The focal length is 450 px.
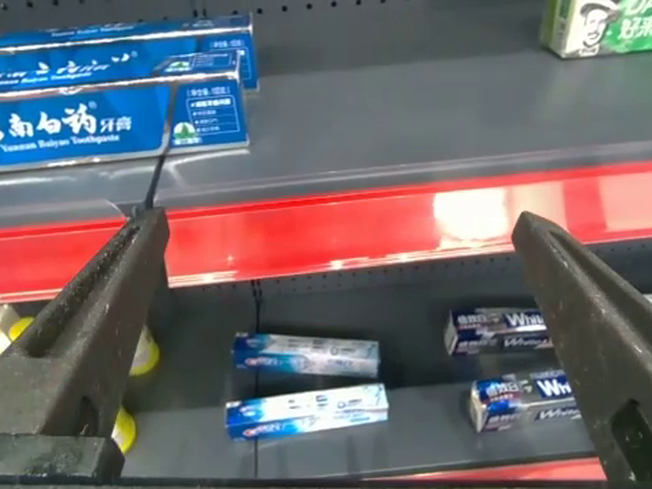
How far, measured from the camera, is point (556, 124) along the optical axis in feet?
0.852

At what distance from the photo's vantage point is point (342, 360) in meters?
0.553

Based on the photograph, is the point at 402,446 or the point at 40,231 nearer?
the point at 40,231

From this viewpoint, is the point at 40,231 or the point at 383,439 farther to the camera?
the point at 383,439

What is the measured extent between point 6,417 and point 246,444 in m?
0.491

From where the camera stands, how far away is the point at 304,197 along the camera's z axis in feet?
0.744

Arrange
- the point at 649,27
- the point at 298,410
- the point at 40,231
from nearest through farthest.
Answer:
1. the point at 40,231
2. the point at 649,27
3. the point at 298,410

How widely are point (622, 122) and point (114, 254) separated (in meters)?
0.275

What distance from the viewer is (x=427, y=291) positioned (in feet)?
2.150

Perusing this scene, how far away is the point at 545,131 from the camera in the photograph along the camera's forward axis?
0.254 meters

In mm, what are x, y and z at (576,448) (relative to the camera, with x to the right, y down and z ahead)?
(280, 229, 503)

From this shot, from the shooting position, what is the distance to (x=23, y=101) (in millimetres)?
226

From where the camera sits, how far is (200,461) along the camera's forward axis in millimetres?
497

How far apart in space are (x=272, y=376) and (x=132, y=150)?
39.5 cm

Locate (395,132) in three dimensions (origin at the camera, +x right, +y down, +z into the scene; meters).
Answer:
(0.040, -0.065, 0.259)

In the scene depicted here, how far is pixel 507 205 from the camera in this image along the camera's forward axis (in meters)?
0.235

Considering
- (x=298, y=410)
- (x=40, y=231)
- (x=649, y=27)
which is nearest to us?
(x=40, y=231)

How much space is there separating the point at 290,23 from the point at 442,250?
267 millimetres

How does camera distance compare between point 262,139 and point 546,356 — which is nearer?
point 262,139

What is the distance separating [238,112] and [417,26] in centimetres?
21.3

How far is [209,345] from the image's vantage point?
599 mm

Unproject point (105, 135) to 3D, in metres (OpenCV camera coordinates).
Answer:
(-0.123, -0.061, 0.241)
